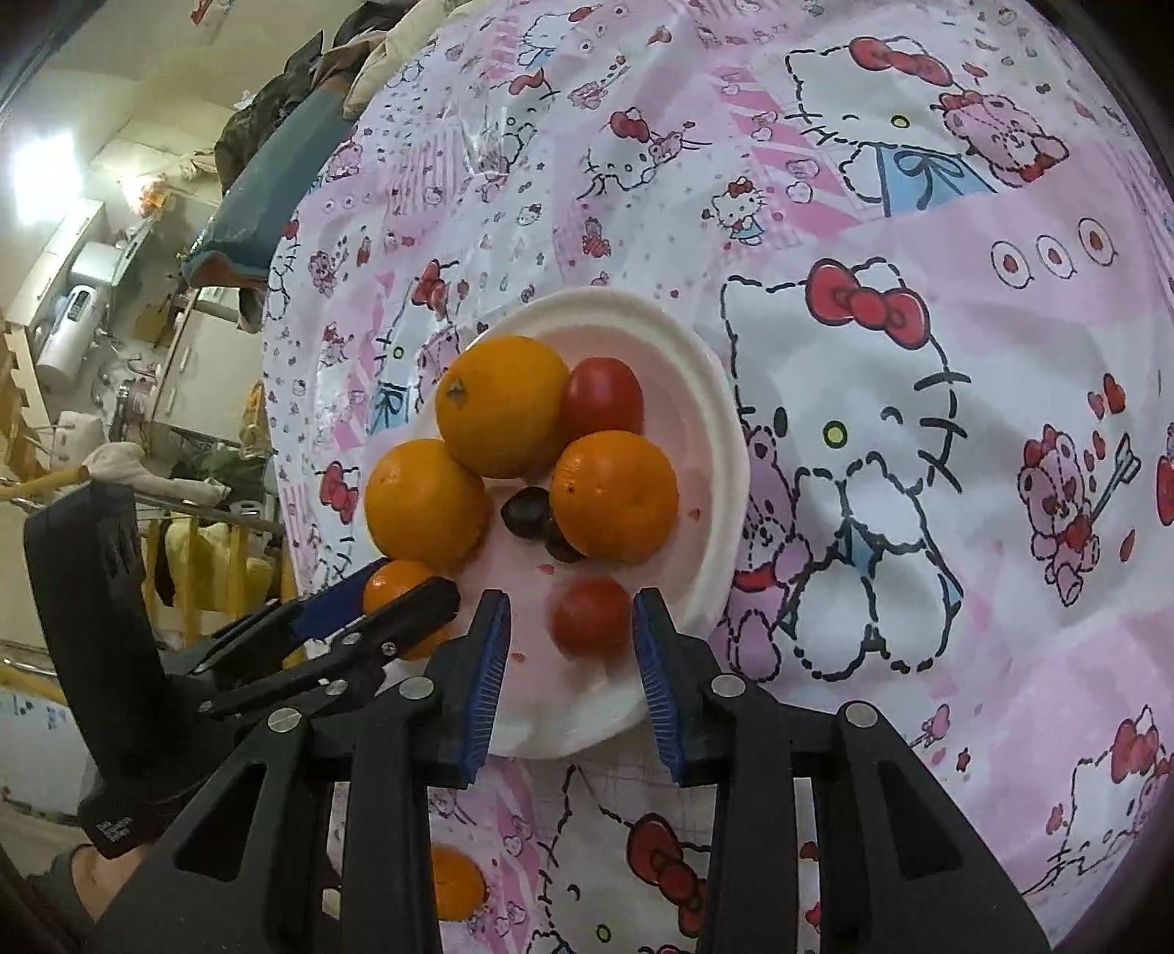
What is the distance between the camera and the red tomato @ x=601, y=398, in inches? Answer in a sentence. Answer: The distance from the camera to the red tomato @ x=601, y=398 is 6.5 in.
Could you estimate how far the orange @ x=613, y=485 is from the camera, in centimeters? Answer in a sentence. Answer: Along the camera's viewing axis, the orange @ x=613, y=485 is 13.9 cm out.
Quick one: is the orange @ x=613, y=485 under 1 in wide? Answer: No.
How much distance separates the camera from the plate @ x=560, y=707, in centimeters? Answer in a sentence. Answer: The plate @ x=560, y=707 sits 15.3 cm from the camera.
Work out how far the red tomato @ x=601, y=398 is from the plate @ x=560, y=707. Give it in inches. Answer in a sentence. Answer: The actual distance between the red tomato @ x=601, y=398 and the plate @ x=560, y=707 is close to 4.5 in.
